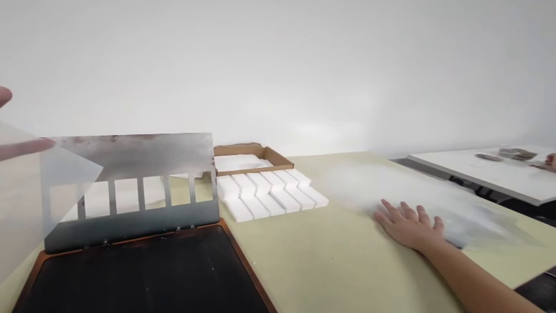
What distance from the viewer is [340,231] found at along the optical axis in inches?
21.41

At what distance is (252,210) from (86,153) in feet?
1.215

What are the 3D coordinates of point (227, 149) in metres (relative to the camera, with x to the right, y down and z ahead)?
(-0.167, -0.032, 0.723)

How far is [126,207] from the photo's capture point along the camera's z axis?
0.366 m

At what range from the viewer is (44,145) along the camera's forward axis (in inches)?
6.16

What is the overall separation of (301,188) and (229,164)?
0.216m

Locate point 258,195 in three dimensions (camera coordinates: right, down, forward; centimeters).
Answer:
(-5.3, 12.7, 57.8)

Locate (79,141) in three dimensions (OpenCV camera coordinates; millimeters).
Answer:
(-324, -30, 313)

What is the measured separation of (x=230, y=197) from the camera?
1.800ft

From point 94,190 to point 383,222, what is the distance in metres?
0.605

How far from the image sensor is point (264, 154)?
820 millimetres

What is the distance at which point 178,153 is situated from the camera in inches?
15.83

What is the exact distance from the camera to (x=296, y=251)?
46.3 centimetres

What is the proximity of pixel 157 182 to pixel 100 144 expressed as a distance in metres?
0.184

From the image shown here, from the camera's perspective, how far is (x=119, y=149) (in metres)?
0.351

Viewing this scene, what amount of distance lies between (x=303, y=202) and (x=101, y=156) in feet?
1.515

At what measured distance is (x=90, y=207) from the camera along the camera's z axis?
1.101ft

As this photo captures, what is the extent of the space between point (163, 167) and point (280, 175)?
0.342 m
